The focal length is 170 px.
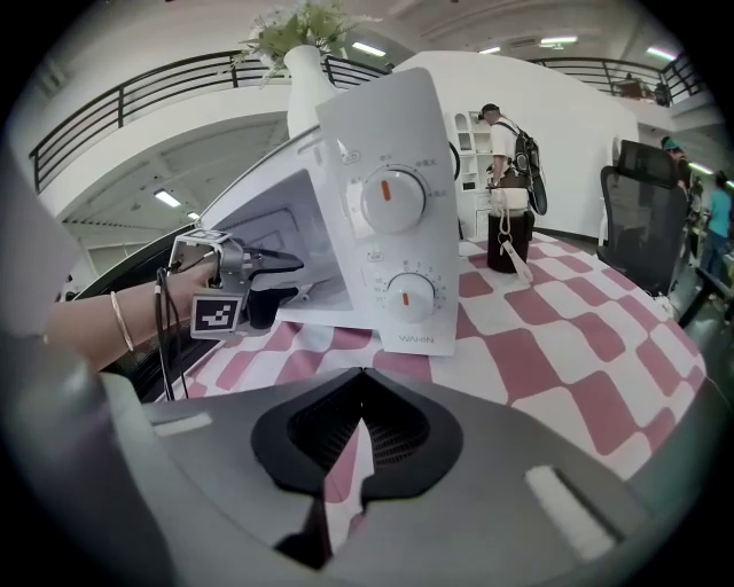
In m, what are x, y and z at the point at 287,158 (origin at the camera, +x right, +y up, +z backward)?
(-0.080, 0.129, -0.137)

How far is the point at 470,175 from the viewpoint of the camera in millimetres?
1982

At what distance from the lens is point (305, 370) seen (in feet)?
0.703

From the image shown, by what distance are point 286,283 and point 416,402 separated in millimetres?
257

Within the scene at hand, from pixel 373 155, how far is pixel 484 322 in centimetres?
23.0

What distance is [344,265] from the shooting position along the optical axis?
0.612ft

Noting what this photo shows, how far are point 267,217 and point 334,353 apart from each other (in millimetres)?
380

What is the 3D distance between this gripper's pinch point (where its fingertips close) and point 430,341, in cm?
8.5

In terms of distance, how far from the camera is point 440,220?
0.100 metres

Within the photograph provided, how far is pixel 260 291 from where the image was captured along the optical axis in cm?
22.5

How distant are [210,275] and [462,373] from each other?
12.04 inches

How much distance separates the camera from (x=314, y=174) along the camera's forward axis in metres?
0.140

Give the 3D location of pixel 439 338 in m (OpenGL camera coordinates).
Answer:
(0.068, -0.047, -0.153)

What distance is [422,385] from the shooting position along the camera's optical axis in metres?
0.084

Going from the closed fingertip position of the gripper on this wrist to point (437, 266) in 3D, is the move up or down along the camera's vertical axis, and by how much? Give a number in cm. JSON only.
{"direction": "up", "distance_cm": 6.9}

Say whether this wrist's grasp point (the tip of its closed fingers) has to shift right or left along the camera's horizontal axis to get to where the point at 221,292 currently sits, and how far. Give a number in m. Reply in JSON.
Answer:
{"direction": "left", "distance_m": 0.135}

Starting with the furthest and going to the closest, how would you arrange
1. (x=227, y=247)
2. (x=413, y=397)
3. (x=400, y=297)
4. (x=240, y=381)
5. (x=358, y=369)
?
(x=240, y=381) > (x=227, y=247) > (x=400, y=297) > (x=358, y=369) > (x=413, y=397)

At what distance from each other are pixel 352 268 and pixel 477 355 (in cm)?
17.2

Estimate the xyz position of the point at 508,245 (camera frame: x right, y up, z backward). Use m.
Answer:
(0.248, 0.076, -0.250)

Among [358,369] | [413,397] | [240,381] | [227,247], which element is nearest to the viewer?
[413,397]

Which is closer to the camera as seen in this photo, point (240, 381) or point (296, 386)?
point (296, 386)

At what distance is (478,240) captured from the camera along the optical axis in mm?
445

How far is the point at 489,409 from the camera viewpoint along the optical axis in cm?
5.7

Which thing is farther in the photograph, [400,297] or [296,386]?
[400,297]

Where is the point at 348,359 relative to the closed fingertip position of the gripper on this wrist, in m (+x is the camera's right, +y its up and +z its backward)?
(-0.019, -0.040, -0.110)

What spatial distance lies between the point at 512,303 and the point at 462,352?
126 mm

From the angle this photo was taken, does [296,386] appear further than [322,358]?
No
